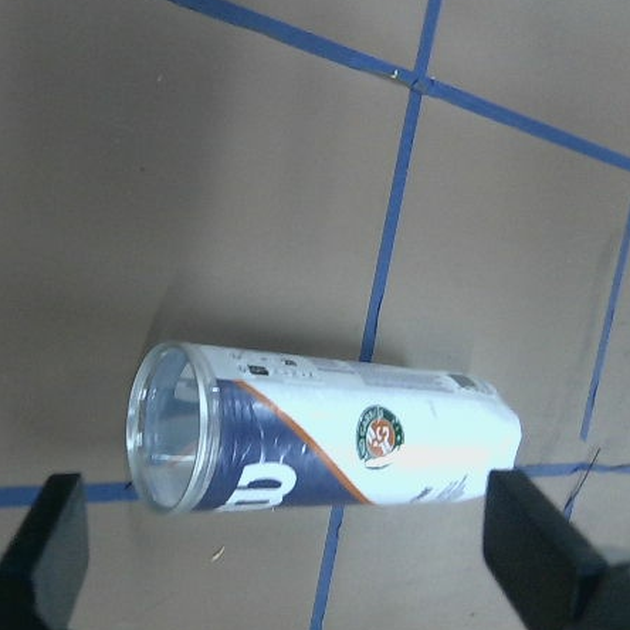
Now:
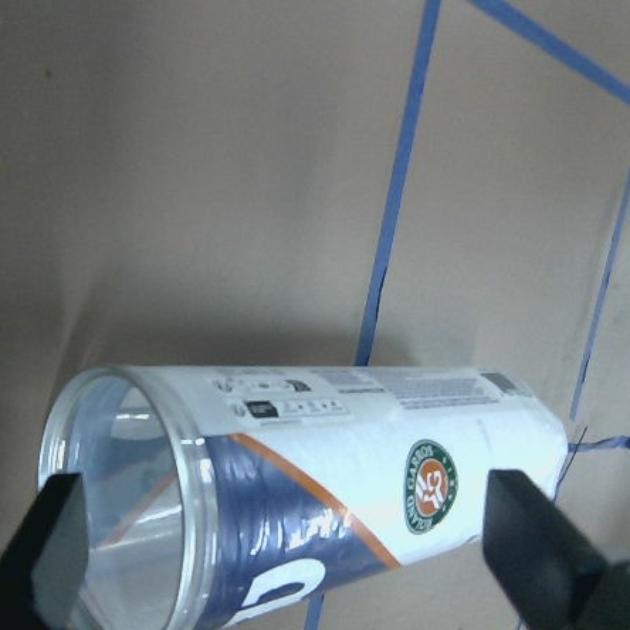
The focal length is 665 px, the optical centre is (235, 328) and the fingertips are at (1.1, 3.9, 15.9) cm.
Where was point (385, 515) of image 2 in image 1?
[342, 450]
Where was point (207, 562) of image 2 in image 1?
[212, 454]
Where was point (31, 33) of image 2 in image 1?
[133, 148]
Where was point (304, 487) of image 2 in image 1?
[280, 419]
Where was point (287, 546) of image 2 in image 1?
[267, 454]
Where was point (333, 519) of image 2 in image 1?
[301, 443]
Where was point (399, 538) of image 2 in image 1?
[354, 469]
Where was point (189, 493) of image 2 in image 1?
[205, 414]
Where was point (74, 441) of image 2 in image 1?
[151, 392]
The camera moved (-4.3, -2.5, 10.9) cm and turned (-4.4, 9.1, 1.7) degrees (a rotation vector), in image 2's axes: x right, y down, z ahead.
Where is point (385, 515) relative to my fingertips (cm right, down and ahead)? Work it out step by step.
In image 1: (342, 450)
Lens distortion: small
With the camera's turn undone = (342, 450) rotated by (4.4, -9.1, -1.7) degrees = (238, 395)
Shift in x = 238 - 385 = -147 px
Pixels from centre = 238 - 235 = 3 px
Depth = (focal length * move right - pixels from centre * move ahead) / shift = (665 * (-4.3) - 3 * 10.9) / (-147) = (-2859.5 - 32.7) / (-147) = -2892.2 / (-147) = 19.7 cm
Right of the camera = (x - centre x) * depth / focal length = (385 - 235) * 19.7 / 665 = 4.4 cm
Down from the camera = (y - centre y) * depth / focal length = (515 - 328) * 19.7 / 665 = 5.5 cm
From the fingertips = (right, down, depth) - fingertips = (4.4, 5.5, 19.7) - (1.1, 3.9, 15.9) = (3.3, 1.6, 3.8) cm
Is that point where the fingertips would close? no
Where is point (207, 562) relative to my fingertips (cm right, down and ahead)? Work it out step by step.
In image 1: (212, 454)
Lens distortion: small
With the camera's turn undone = (212, 454) rotated by (4.4, -9.1, -1.7) degrees = (109, 406)
Shift in y = 406 - 562 = -156 px
Pixels from centre = 406 - 328 = 78 px
Depth = (focal length * move down - pixels from centre * move ahead) / shift = (665 * (-2.5) - 78 * 10.9) / (-156) = (-1662.5 - 850.2) / (-156) = -2512.7 / (-156) = 16.1 cm
Right of the camera = (x - centre x) * depth / focal length = (207 - 235) * 16.1 / 665 = -0.7 cm
Down from the camera = (y - centre y) * depth / focal length = (562 - 328) * 16.1 / 665 = 5.7 cm
From the fingertips = (right, down, depth) - fingertips = (-0.7, 5.7, 16.1) - (1.1, 3.9, 15.9) = (-1.8, 1.8, 0.2) cm
Is that point where the fingertips would close? maybe
